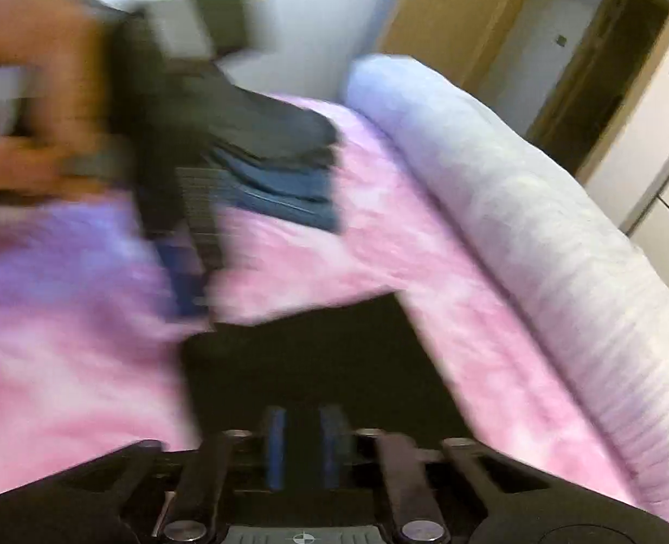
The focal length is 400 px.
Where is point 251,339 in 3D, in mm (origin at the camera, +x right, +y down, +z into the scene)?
(-60, 49, 289)

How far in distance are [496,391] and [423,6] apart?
154.1cm

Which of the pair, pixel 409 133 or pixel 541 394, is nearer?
pixel 541 394

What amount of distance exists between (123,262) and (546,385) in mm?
436

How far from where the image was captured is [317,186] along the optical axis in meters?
0.47

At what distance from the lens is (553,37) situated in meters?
2.05

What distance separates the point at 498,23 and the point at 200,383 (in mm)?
2039

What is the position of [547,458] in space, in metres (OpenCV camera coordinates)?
(0.206, 0.167, 0.311)

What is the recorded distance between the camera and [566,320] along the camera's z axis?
1.344 ft

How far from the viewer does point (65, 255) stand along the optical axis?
271mm

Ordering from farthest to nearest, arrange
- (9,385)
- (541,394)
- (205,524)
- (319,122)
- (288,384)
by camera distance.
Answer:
(319,122) > (541,394) > (288,384) > (9,385) > (205,524)

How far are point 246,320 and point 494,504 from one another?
0.26m

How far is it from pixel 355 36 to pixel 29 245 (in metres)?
1.51

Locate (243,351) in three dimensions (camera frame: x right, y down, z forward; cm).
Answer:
(-6.4, 5.7, 27.9)

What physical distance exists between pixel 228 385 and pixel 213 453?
7.28 inches

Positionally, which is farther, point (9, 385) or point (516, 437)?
point (516, 437)

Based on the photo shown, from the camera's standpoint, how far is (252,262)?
13.80 inches

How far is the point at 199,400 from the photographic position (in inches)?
9.38

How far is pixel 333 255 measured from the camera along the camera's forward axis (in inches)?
15.90

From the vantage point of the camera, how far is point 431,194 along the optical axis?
1.970 ft

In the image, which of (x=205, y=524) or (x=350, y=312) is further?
(x=350, y=312)

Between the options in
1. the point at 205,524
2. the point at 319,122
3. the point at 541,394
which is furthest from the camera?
the point at 319,122

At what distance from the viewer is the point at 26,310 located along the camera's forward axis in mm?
223
